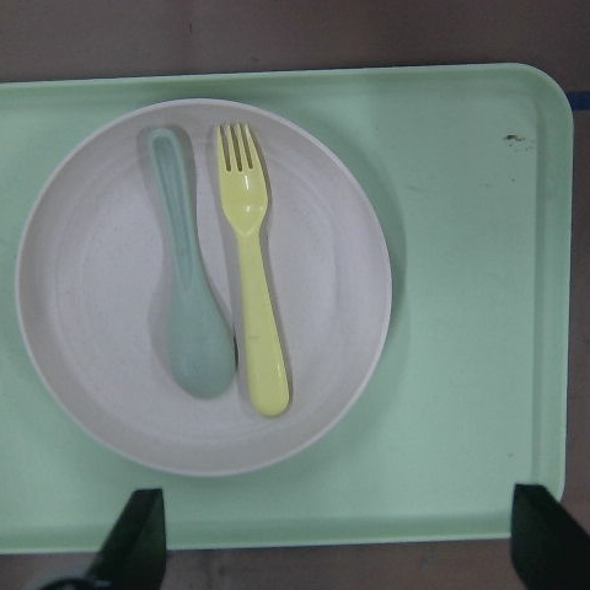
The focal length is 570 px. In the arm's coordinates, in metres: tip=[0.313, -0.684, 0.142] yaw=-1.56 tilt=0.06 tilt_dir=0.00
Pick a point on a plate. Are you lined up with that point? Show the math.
Plate: at (95, 273)
Spot straight below the gripper: (316, 383)
Gap right in the picture ~ -0.122 m
Gap up in the picture ~ 0.067 m
Picture right, in the arm's axes = (cos(yaw), sin(yaw)) = (cos(-1.56), sin(-1.56)) = (0.011, -1.000)
Picture up, in the arm's axes = (-sin(yaw), cos(yaw)) = (1.000, 0.011)
Move = gap right * picture right + gap up * picture up = -0.122 * (0.011, -1.000) + 0.067 * (1.000, 0.011) = (0.066, 0.123) m
Target = tip + move = (0.313, -0.684) + (0.066, 0.123) = (0.379, -0.561) m
Length of the move = sqrt(0.066**2 + 0.123**2) = 0.140 m
Lined up (within 0.02 m)? 0.140 >= 0.02, so no
